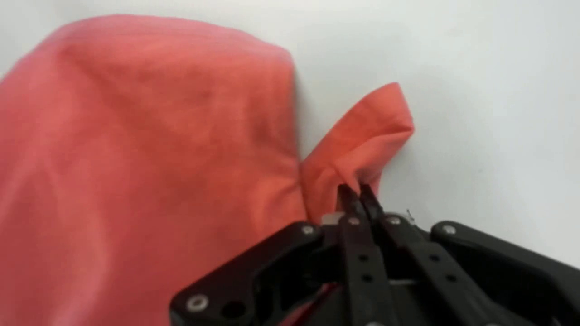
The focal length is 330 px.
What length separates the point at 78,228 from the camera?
0.161 meters

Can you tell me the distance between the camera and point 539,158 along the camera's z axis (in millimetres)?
181

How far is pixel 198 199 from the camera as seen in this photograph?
16.5cm

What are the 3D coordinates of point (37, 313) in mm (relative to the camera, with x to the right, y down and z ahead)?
(-126, 74, 165)

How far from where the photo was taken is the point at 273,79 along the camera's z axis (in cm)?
16.5

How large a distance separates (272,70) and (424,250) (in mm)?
109

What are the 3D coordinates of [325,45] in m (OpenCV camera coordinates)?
(0.017, -0.060, 0.169)

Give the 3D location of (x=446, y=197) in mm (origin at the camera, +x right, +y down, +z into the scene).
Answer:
(89, 19, 190)

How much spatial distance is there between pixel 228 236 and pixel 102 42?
0.111 m

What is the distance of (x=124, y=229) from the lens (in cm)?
15.9

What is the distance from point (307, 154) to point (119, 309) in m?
0.122

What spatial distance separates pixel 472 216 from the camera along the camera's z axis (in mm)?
192

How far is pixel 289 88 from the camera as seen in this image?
168 mm

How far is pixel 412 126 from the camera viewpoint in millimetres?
158

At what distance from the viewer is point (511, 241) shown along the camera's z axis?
19.5cm

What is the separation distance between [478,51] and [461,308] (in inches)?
5.50

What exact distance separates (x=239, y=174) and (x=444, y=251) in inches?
3.96

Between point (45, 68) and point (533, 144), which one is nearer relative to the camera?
point (45, 68)

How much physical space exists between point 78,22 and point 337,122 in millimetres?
139
